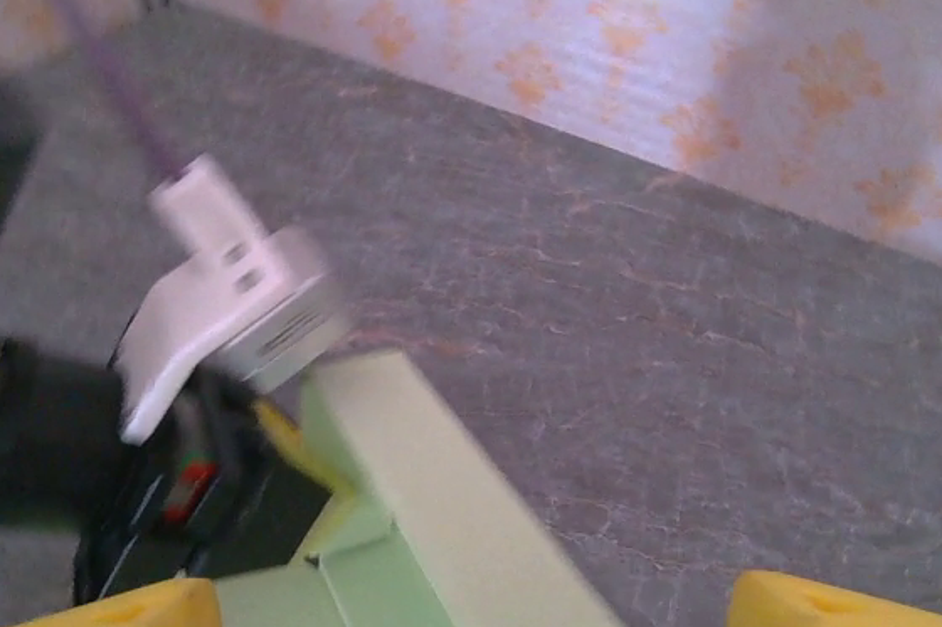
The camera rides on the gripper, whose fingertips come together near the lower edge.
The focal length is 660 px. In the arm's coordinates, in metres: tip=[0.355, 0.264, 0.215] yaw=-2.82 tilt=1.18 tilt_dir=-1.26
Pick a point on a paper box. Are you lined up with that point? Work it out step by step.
Paper box: pixel (448, 532)
Spot straight below the gripper: below the picture
Gap right in the picture ≈ -0.005 m
Gap up in the picture ≈ 0.046 m
Picture right, in the arm's axes = (cos(yaw), sin(yaw)) = (cos(-2.82), sin(-2.82)) = (-0.949, -0.316)
Picture up, in the arm's axes = (-sin(yaw), cos(yaw)) = (0.316, -0.949)
Move = gap right × picture right + gap up × picture up = -0.005 × (-0.949, -0.316) + 0.046 × (0.316, -0.949) = (0.019, -0.042) m
New position = tip + move = (0.355, 0.264) + (0.019, -0.042) = (0.374, 0.222) m
Length of the move = √(0.019² + (-0.042)²) = 0.046 m
Lined up (within 0.02 m)? 0.046 ≥ 0.02, so no
